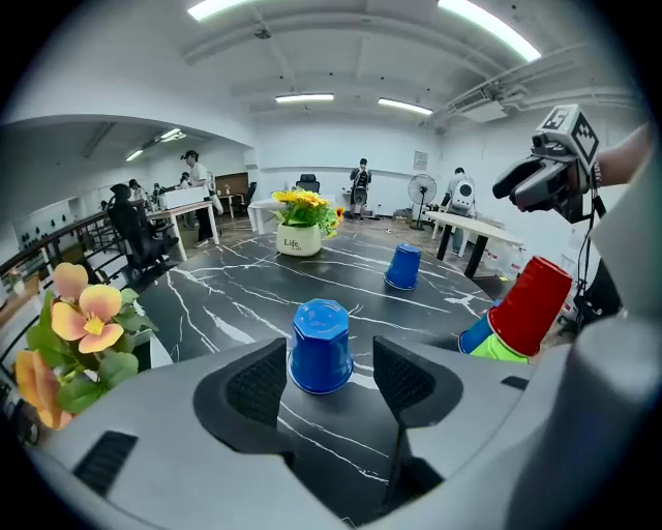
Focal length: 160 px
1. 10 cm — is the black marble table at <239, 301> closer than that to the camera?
No
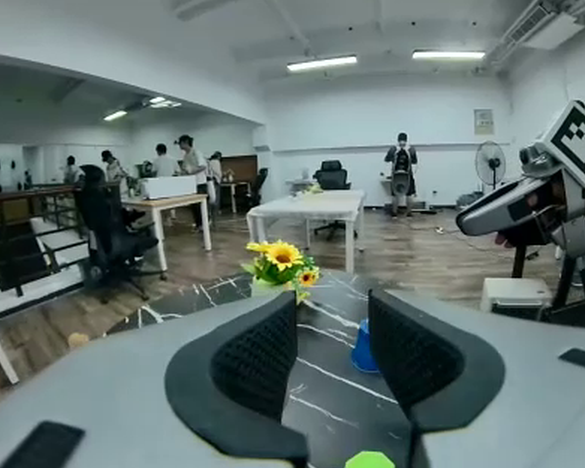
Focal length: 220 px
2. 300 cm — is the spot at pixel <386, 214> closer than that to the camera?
No
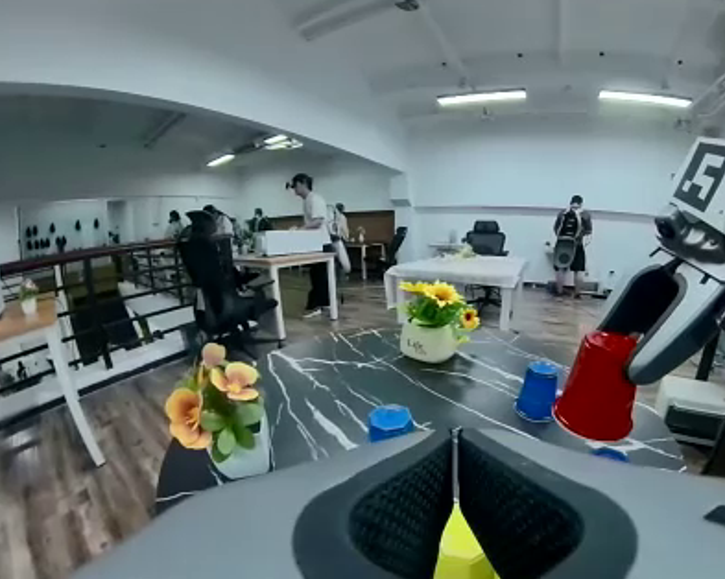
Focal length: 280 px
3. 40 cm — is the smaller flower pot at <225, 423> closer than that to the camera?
Yes
